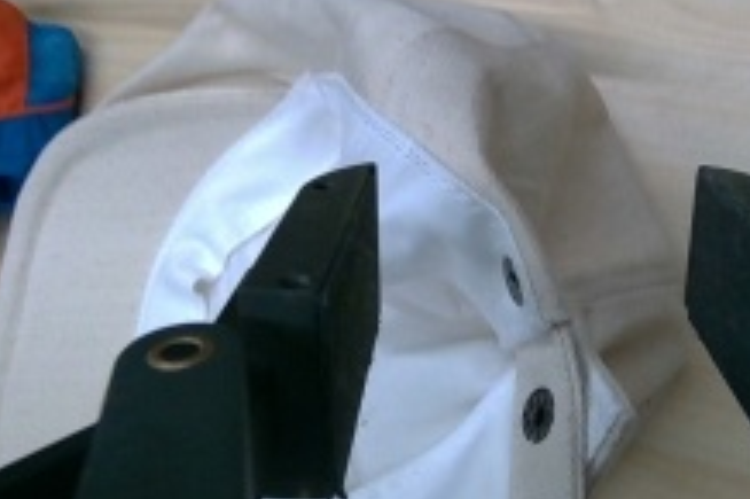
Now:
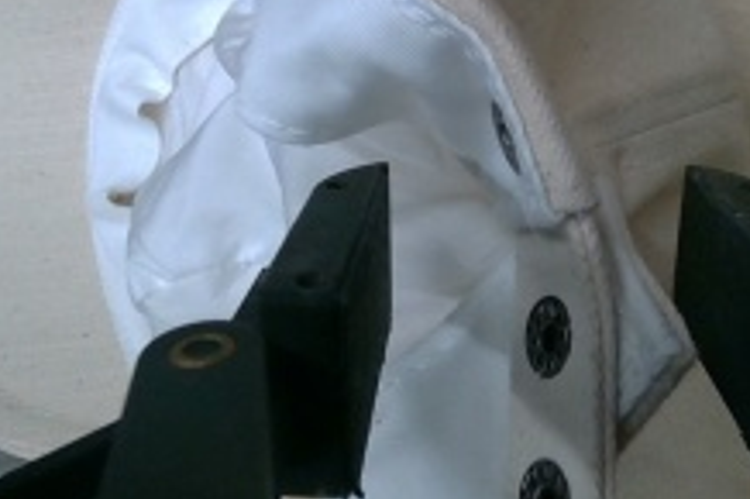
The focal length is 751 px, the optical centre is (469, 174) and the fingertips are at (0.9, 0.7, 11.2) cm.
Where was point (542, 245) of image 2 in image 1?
[536, 351]
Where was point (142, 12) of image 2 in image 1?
[207, 207]
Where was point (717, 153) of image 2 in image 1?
[659, 322]
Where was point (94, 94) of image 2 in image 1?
[153, 272]
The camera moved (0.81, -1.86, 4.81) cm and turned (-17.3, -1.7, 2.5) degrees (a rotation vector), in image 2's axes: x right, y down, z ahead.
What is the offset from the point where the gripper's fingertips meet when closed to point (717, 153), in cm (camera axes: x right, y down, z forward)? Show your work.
Same point in image 1: (659, 322)
Lens distortion: small
Without the rotation = (659, 322) rotated by (17.3, 1.7, -2.5) degrees = (682, 84)
Parallax in y = 84 - 153 = -69 px
Pixels from centre = 84 - 174 = -90 px
Depth = (focal length * move down - pixels from centre * move ahead) / parallax = (751 * (-1.86) - (-90) * 4.81) / (-69) = (-1396.86 - (-432.9)) / (-69) = -963.96 / (-69) = 14.0 cm
Right of the camera = (x - centre x) * depth / focal length = (717 - 469) * 14.0 / 751 = 4.6 cm
Down from the camera = (y - centre y) * depth / focal length = (153 - 174) * 14.0 / 751 = -0.4 cm
Offset = (right, down, depth) - fingertips = (4.6, -0.4, 14.0) - (0.9, 0.7, 11.2) = (3.7, -1.1, 2.8) cm
Would the fingertips close on that exact spot? no
